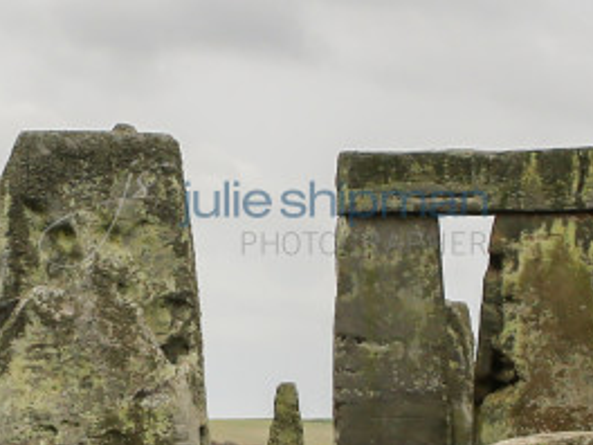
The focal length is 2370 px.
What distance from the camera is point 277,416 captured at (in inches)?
1054

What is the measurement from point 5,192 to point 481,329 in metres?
10.9

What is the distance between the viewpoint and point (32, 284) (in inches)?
620

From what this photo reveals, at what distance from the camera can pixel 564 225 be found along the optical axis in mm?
26061

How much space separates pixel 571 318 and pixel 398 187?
7.70ft

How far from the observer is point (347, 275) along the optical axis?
83.5ft

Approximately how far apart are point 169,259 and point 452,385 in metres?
9.74

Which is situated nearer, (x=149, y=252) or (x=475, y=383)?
(x=149, y=252)

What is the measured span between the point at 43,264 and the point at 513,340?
10790 mm

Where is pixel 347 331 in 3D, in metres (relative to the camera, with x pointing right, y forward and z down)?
(0.54, 25.33, 1.16)

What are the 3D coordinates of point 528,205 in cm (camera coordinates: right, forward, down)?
(253, 2579, -18)

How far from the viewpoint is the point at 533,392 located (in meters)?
25.4

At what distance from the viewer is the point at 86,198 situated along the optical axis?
15911 mm

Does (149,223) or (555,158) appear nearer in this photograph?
(149,223)

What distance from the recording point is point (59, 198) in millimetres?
15885

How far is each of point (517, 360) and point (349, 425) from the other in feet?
6.52

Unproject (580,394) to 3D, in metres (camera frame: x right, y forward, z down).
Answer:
(3.03, 25.29, 1.83)

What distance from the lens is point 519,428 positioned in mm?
25295

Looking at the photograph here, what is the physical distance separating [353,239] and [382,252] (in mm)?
351

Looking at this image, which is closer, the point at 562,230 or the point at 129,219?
the point at 129,219

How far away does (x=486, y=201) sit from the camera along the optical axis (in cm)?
2569
